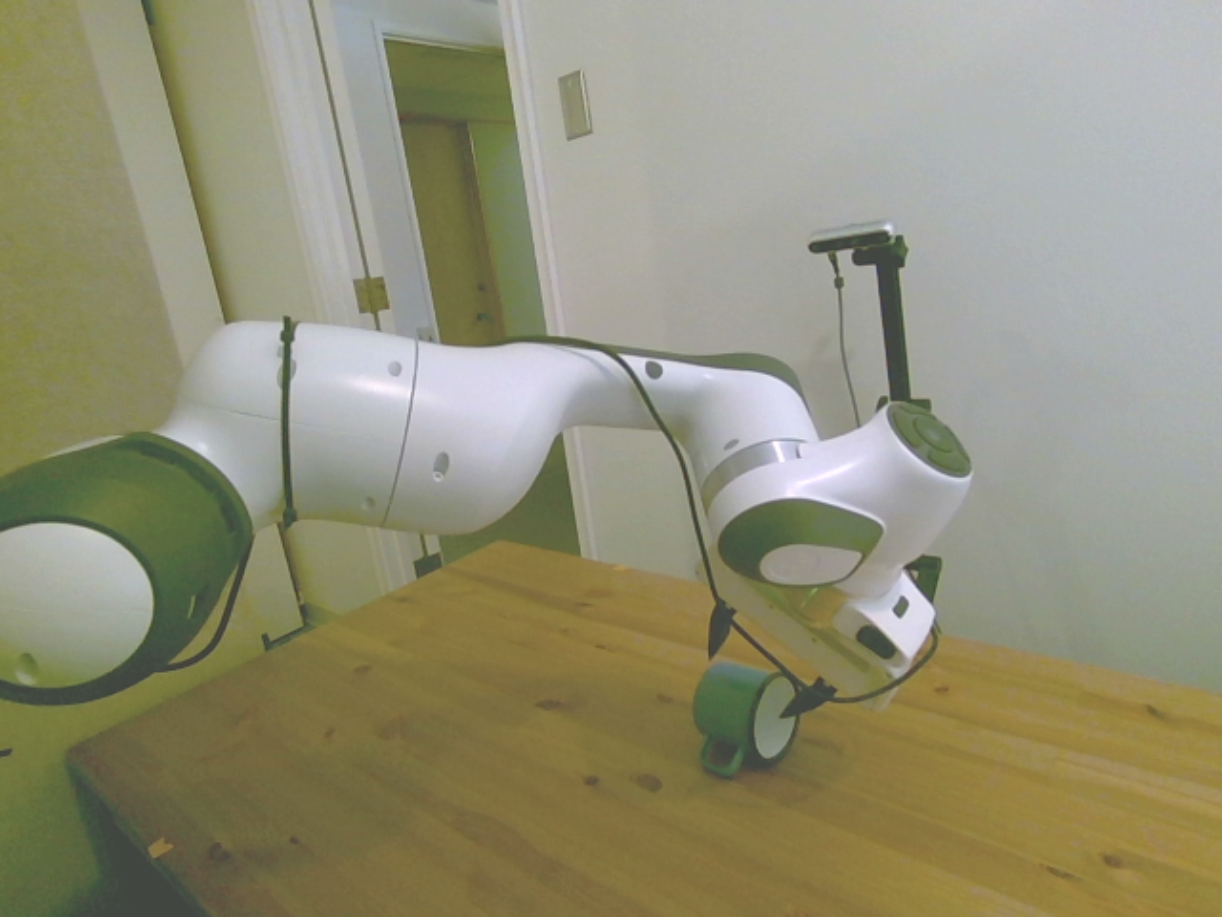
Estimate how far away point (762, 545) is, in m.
0.479
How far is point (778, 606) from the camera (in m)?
0.639
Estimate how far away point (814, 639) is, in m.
0.629
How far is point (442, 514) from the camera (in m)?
0.397
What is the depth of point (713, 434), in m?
0.526
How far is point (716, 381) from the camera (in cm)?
54.3
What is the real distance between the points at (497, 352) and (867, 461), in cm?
24.4
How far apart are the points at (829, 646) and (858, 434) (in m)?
0.217
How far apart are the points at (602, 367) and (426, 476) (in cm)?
16.7
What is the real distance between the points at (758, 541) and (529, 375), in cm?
18.0
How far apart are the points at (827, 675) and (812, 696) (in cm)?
4.4
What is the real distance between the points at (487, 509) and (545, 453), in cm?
4.8
